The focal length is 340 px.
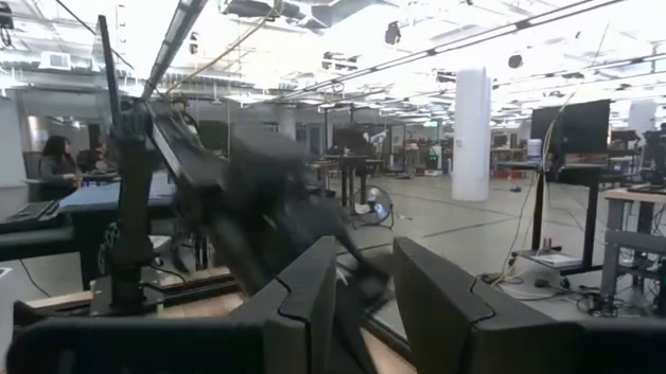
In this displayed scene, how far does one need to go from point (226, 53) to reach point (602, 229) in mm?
4799

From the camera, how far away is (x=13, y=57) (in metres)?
4.08

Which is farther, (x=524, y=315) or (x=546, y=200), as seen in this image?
(x=546, y=200)

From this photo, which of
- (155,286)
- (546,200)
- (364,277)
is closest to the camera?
(364,277)

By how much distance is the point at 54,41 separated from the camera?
4.20m

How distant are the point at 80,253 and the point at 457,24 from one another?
4.87 meters

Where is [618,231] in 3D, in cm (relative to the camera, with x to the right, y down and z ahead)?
(208.1, 32.4, 249.0)

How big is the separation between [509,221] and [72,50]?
6060 mm

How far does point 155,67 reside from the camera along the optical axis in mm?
4288

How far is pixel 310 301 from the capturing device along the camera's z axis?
0.214 ft

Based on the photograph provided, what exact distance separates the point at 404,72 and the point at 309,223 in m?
5.53

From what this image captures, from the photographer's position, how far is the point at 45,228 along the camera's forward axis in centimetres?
105.3

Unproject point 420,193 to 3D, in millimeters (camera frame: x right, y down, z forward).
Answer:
(1384, 101, 5466)

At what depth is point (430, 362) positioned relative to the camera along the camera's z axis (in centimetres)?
7.7

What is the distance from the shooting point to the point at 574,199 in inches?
134.17

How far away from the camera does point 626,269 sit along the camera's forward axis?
2592mm

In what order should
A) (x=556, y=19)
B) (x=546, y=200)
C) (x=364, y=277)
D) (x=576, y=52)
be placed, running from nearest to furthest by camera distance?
(x=364, y=277) → (x=546, y=200) → (x=556, y=19) → (x=576, y=52)

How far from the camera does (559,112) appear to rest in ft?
9.68

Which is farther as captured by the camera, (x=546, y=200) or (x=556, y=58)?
(x=556, y=58)

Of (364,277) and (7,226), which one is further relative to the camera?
(7,226)

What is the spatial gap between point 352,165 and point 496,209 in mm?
2178

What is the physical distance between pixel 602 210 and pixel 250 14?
157.77 inches

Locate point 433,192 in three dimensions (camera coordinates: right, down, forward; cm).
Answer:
(159.6, 8.4, 550.3)
